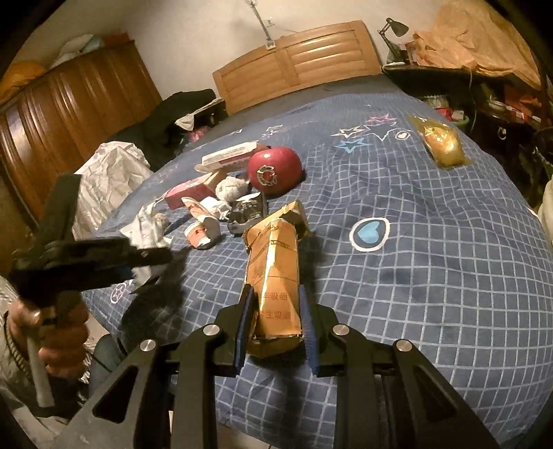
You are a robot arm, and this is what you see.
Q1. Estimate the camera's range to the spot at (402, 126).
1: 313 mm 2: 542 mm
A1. 1

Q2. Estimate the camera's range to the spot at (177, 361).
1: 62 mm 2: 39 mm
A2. 1

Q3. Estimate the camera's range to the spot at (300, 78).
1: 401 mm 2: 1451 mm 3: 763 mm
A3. 2

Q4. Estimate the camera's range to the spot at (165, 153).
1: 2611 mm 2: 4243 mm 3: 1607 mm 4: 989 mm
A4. 3

